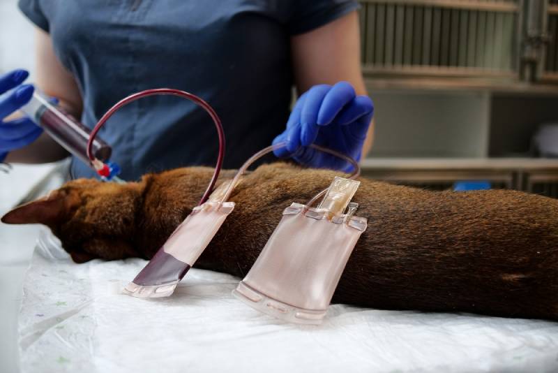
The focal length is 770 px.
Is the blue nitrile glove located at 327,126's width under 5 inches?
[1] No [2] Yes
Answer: [2] Yes
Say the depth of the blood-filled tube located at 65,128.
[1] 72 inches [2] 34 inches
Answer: [2] 34 inches
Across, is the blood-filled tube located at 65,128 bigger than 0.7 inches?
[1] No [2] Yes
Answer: [2] Yes
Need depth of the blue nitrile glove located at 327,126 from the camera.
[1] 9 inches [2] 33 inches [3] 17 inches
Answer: [2] 33 inches
